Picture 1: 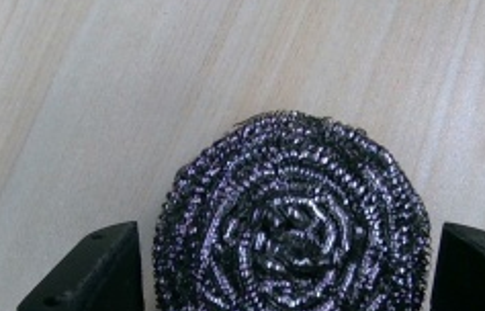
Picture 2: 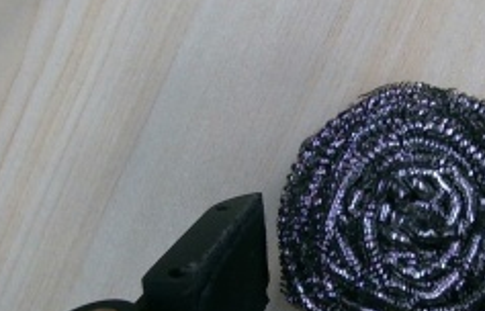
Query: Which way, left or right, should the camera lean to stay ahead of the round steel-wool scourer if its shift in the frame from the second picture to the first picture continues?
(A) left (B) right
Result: (A) left
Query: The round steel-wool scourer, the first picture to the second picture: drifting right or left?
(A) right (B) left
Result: (A) right
